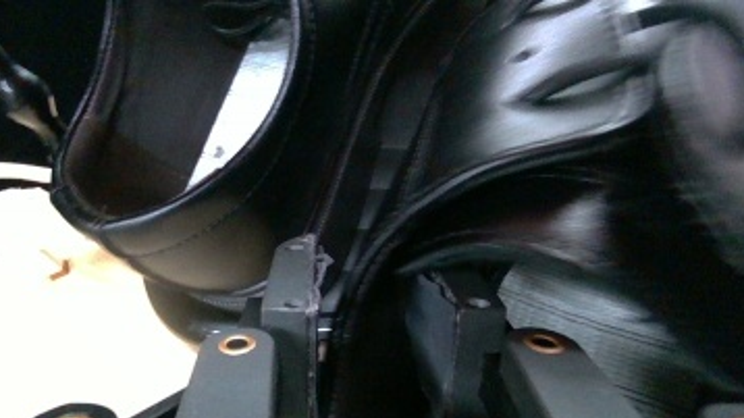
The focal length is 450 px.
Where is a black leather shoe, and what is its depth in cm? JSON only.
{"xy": [194, 233], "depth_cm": 12.9}
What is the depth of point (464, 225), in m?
0.082
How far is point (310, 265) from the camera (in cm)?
9.4
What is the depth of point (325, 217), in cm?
16.9
